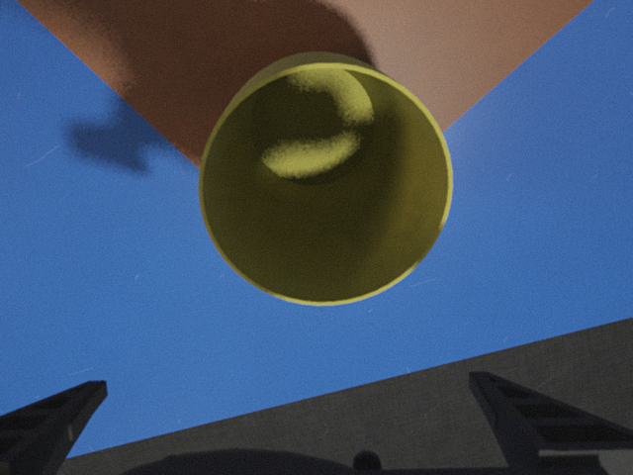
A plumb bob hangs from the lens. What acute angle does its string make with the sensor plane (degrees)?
66
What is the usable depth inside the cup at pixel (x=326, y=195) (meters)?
0.10
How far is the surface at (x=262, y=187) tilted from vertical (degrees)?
9
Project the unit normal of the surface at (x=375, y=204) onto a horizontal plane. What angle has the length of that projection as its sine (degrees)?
84
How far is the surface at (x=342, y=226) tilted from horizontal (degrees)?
85
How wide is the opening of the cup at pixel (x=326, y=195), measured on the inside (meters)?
0.07
